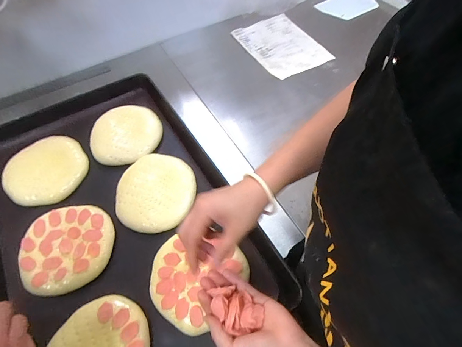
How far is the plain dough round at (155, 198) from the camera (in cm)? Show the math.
Edges: (115, 194), (196, 194)
Real size ≈ 15.3 cm
Size in the image = 196 − 115 = 81 px
Focal length ≈ 280 px
Depth = focal length × real size ÷ size in the image = 280 × 15.3 ÷ 81 = 52.9 cm
